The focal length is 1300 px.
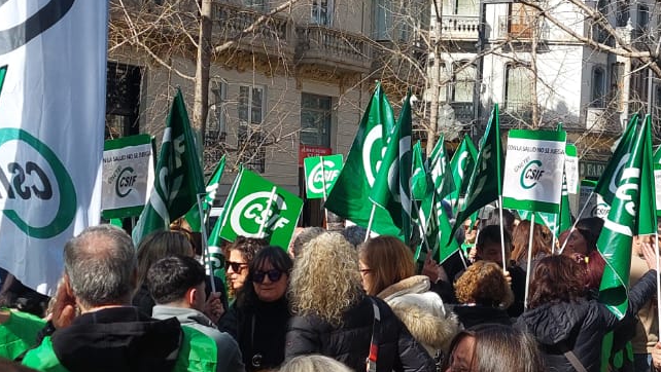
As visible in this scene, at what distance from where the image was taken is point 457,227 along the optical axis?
10441 millimetres

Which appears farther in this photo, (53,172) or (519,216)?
(519,216)

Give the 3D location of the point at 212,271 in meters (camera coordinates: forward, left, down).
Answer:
(9.24, 0.82, 0.61)

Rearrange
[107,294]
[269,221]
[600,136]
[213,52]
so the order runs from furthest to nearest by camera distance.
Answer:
[600,136], [213,52], [269,221], [107,294]

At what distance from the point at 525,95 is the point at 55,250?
4463 centimetres

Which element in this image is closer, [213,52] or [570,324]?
[570,324]

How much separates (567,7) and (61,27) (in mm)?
27497

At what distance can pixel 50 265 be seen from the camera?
4.88 m

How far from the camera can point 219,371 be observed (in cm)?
457

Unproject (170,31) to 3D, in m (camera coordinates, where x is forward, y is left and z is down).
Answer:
(21.49, 2.61, -2.54)

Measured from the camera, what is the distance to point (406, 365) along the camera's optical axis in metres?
5.74

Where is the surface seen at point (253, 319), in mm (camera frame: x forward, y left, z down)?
(5876, 341, 598)

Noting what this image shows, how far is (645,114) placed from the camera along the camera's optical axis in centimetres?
862

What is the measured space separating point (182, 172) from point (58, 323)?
332 centimetres

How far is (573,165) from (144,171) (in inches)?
323

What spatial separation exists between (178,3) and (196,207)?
7870mm

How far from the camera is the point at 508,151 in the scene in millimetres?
9906

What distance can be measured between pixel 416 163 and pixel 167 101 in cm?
1630

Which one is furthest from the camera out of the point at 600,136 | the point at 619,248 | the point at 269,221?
the point at 600,136

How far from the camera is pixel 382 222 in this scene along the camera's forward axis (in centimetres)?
921

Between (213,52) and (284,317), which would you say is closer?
(284,317)

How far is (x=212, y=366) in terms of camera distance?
4.47 metres

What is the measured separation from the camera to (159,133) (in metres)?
26.8
